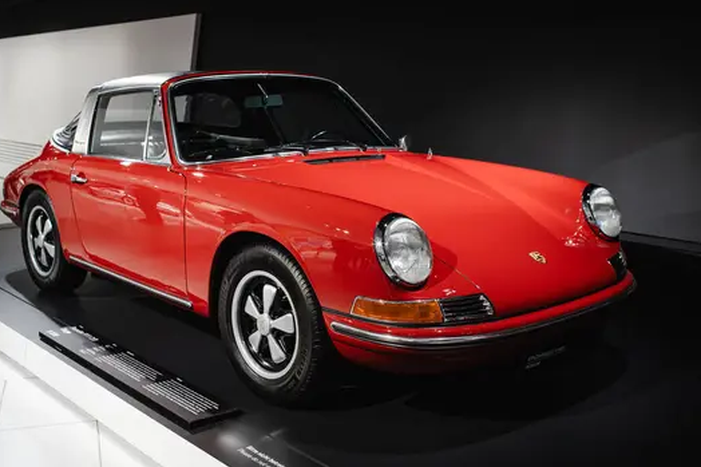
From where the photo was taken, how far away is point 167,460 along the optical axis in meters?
2.34

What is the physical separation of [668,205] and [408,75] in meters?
2.24

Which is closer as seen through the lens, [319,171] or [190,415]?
[190,415]

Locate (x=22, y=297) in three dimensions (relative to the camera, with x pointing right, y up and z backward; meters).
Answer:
(-1.78, -0.35, -3.76)

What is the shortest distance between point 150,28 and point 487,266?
6582 millimetres

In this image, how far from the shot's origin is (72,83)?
8773 mm

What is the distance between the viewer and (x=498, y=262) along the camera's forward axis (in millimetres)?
2288

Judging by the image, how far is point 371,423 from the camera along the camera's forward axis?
7.60 ft

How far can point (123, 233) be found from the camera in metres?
3.11

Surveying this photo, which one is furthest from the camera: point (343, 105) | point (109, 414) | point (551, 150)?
point (551, 150)

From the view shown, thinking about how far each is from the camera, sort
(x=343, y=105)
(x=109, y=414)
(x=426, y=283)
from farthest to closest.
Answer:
(x=343, y=105)
(x=109, y=414)
(x=426, y=283)

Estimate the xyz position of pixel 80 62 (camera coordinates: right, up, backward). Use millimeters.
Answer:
(-3389, 2153, -8709)

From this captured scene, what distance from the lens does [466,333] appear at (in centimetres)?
210

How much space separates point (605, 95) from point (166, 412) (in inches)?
147

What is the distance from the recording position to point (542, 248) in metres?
2.43

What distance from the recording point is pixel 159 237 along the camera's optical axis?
289cm

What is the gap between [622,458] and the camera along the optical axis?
2.09 meters

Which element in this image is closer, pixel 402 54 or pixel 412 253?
pixel 412 253

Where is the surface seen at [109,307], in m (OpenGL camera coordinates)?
(-1.24, -0.38, -3.60)

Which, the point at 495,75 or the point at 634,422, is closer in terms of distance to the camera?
the point at 634,422

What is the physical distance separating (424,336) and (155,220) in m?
1.35

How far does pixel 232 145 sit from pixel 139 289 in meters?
0.76

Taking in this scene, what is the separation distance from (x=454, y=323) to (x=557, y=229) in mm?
687
